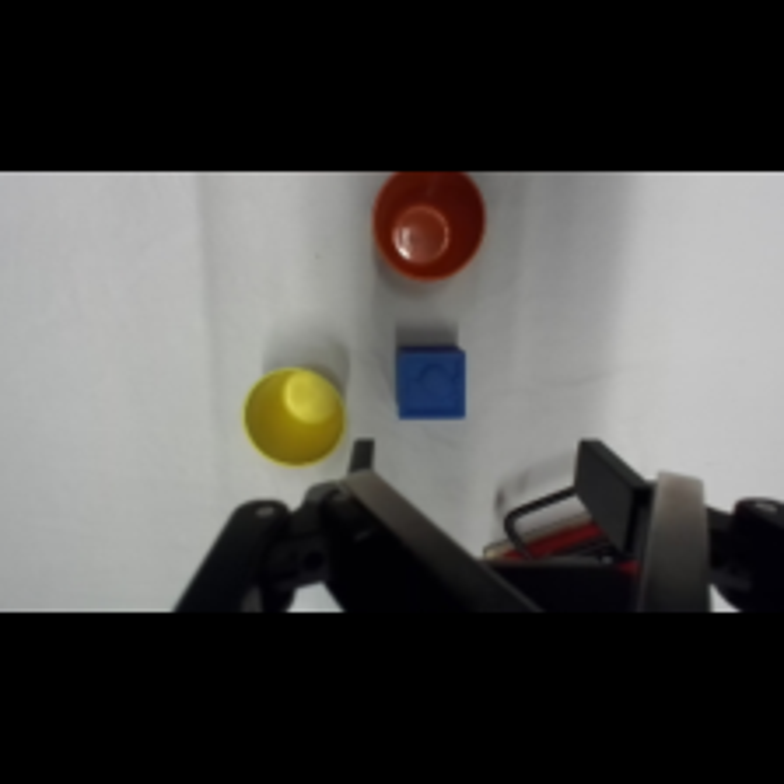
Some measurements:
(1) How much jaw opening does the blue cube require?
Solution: Approximately 0.057 m
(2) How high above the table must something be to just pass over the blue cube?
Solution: Approximately 0.048 m
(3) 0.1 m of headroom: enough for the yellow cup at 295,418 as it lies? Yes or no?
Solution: Yes
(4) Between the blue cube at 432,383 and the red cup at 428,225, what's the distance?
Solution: Approximately 0.139 m
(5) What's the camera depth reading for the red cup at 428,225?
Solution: Approximately 0.371 m
